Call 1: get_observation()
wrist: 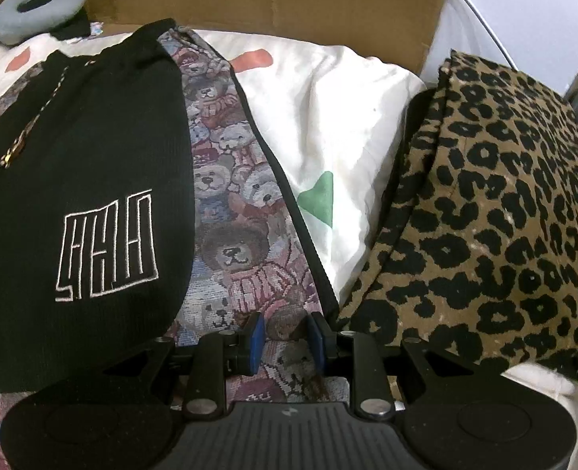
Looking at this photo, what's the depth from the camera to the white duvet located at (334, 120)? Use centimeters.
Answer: around 24.7 cm
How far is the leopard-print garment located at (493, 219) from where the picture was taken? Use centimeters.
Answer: around 15.2 cm
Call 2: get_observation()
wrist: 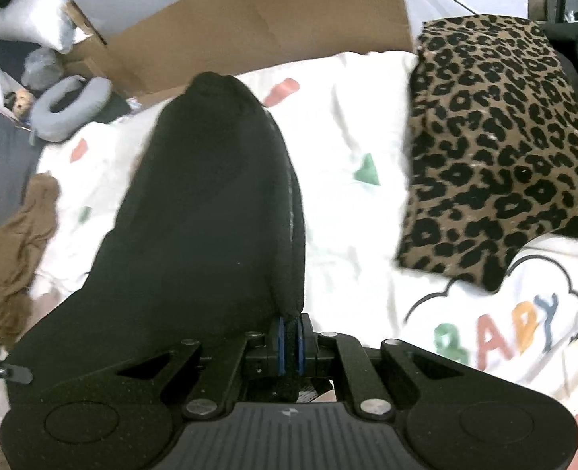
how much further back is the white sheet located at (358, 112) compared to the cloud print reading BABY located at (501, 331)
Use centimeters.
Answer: around 15.6 cm
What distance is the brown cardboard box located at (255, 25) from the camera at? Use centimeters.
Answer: around 45.3 cm
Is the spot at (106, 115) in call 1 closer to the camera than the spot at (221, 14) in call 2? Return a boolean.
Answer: true
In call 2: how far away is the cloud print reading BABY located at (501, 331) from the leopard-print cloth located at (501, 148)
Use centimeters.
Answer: around 15.2 cm
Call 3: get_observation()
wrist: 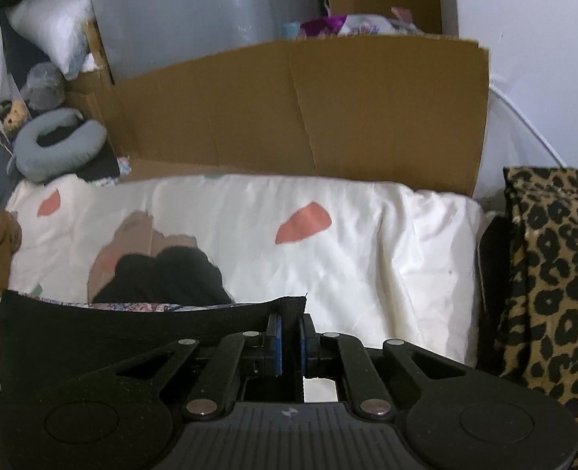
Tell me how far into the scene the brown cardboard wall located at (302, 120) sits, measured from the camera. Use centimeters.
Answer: around 40.3 cm
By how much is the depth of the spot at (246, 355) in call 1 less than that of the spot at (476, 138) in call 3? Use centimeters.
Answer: 19.3 cm
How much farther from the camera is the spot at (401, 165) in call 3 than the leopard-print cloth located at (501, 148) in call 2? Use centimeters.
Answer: 17.0 cm
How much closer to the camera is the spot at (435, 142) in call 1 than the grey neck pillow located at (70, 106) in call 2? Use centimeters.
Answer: 44.6 cm
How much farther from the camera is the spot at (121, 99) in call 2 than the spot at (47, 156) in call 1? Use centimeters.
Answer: 51.1 cm
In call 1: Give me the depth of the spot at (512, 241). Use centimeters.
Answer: around 14.7 cm
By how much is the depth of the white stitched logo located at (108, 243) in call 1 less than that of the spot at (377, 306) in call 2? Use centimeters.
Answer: 4.6 cm
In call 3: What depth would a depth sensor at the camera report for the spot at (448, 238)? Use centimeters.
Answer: around 27.8 cm
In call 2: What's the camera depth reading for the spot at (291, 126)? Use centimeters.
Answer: around 38.5 cm
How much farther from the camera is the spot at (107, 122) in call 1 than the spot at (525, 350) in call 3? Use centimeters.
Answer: 11.1 cm
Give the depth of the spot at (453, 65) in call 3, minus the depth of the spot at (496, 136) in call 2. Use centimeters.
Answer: 3.6 cm
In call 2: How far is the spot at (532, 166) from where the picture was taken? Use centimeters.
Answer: around 18.1 cm
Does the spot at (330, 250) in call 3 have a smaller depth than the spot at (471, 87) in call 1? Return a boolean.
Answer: false
